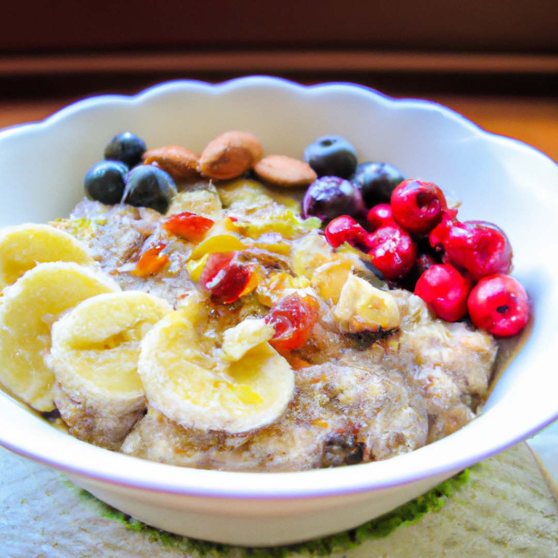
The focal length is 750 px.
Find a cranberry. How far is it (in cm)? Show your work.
Pixel: (476, 248)
Endpoints: (432, 231), (511, 260)
Size in pixels = √((511 − 432)² + (260 − 231)²) = 84 px
Actual size ≈ 1.9 cm
Depth = focal length × actual size / size in pixels = 750 × 1.9 / 84 = 17.0 cm
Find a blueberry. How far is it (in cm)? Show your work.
Pixel: (332, 199)
Endpoints: (304, 199), (361, 199)
Size in pixels = 361 − 304 = 57 px
Actual size ≈ 1.5 cm
Depth = focal length × actual size / size in pixels = 750 × 1.5 / 57 = 19.7 cm
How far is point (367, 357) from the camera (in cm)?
15.8
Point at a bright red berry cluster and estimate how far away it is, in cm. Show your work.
Pixel: (444, 258)
Endpoints: (340, 216), (528, 312)
Size in pixels = √((528 − 340)² + (312 − 216)²) = 211 px
Actual size ≈ 4.8 cm
Depth = focal length × actual size / size in pixels = 750 × 4.8 / 211 = 17.1 cm
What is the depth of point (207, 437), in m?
0.14
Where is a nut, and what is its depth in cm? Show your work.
Pixel: (230, 155)
Endpoints: (197, 169), (259, 142)
Size in pixels = √((259 − 197)² + (169 − 142)²) = 68 px
Actual size ≈ 1.8 cm
Depth = focal length × actual size / size in pixels = 750 × 1.8 / 68 = 19.9 cm
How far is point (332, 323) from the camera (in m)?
0.16
